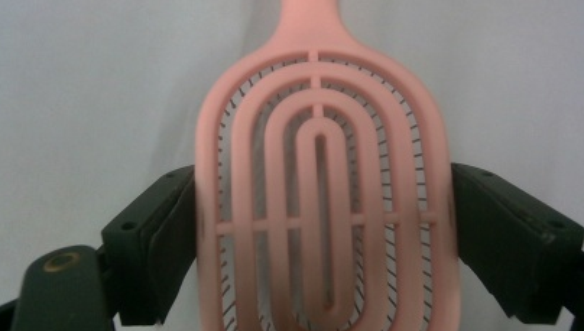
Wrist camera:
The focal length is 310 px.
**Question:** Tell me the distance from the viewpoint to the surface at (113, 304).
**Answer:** It's about 64 mm away.

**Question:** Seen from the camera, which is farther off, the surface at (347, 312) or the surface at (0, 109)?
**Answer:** Farther: the surface at (0, 109)

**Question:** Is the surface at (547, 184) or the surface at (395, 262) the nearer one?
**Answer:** I'd say the surface at (395, 262).

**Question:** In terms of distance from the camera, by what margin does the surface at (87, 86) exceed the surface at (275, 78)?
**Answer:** About 24 mm further away.

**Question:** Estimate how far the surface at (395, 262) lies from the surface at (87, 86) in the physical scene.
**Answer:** Close to 130 mm.

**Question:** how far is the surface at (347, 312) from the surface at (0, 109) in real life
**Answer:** Just about 146 mm.

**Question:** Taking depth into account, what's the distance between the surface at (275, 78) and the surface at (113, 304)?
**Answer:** My estimate is 73 mm.

